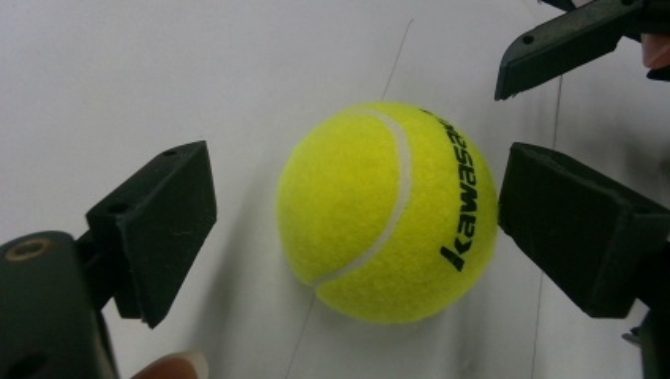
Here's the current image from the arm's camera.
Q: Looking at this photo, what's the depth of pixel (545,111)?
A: 18.7 cm
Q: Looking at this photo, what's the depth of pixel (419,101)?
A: 17.1 cm
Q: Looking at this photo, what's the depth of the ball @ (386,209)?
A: 7.7 cm
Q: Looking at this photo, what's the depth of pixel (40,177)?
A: 12.1 cm
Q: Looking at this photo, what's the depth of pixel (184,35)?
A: 15.5 cm
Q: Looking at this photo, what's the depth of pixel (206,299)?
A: 11.9 cm
